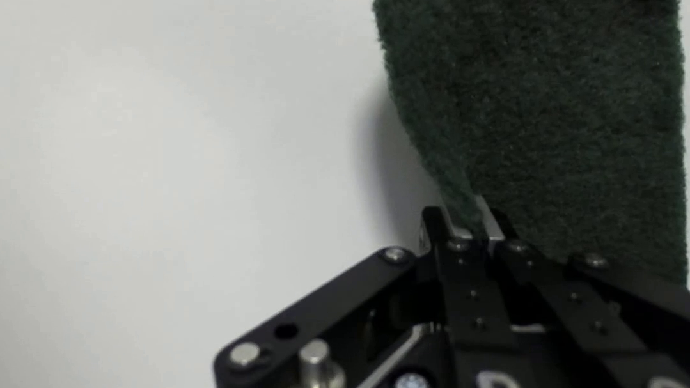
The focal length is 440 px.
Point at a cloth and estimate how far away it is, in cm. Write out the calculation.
Location: (566, 100)
Endpoints: (401, 120), (683, 120)
Size in pixels = 683 - 401 = 282 px
Actual size ≈ 9.9 cm
Depth = focal length · actual size / size in pixels = 440 · 9.9 / 282 = 15.4 cm
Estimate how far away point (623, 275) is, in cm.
11.3
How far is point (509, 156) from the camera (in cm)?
15.9
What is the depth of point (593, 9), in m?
0.15
